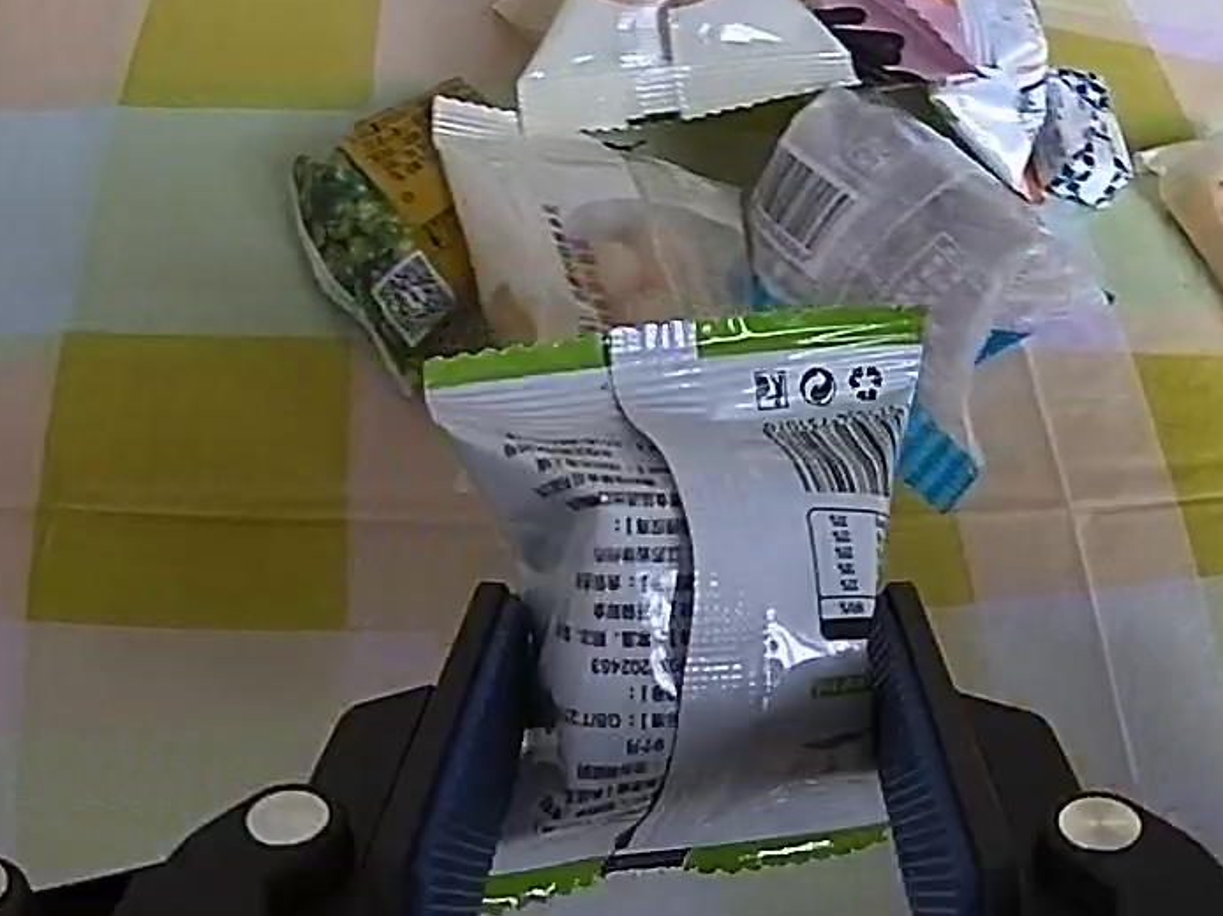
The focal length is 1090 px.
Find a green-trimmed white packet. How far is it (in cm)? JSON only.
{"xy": [688, 485], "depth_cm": 11.2}
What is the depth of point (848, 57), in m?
0.210
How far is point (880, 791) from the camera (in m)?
0.116
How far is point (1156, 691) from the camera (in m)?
0.198
